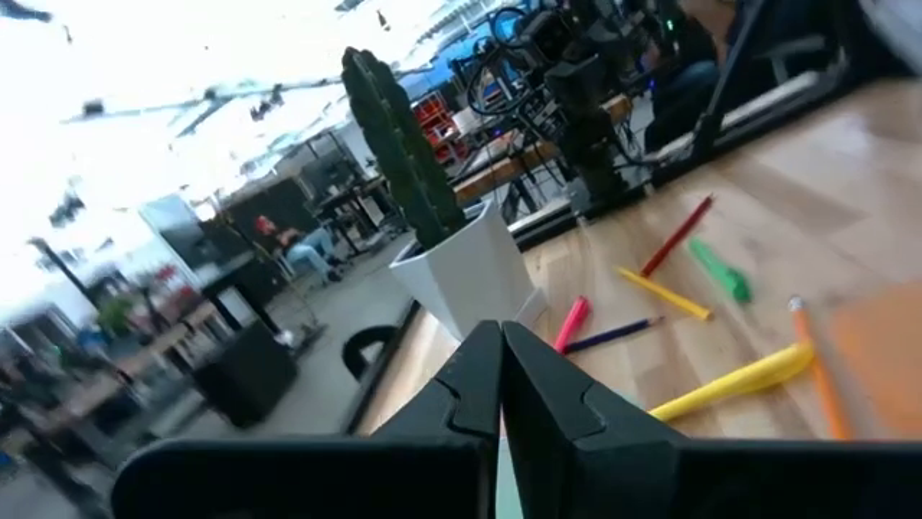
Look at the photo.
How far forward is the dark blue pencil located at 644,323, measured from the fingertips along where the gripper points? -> approx. 283 millimetres
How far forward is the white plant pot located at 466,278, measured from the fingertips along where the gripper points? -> approx. 387 millimetres
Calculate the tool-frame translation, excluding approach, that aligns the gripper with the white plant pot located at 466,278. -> left 10 millimetres, then down 138 millimetres
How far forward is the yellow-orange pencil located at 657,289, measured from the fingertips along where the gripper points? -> approx. 326 millimetres
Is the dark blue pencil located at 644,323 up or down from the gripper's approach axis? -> down
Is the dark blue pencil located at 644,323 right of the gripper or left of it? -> right
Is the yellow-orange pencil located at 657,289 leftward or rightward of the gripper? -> right
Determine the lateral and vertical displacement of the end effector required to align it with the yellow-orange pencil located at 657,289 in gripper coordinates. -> right 179 millimetres, then down 124 millimetres
